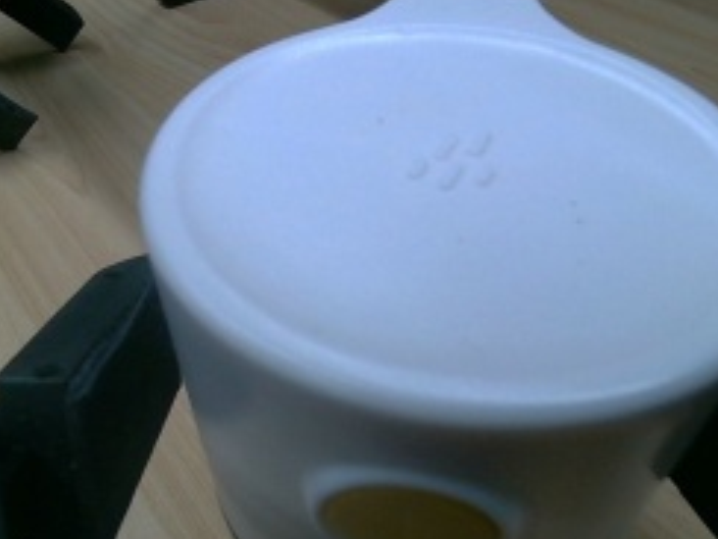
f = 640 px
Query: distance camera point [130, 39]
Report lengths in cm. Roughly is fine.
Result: Around 29 centimetres
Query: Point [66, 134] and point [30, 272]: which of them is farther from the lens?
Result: Point [66, 134]
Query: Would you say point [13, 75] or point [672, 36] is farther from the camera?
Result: Point [672, 36]
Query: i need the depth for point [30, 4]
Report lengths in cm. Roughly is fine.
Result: Around 27 centimetres
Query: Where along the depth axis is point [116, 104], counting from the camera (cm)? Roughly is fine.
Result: Around 25 centimetres
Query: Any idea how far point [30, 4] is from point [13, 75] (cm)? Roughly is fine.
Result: Around 3 centimetres
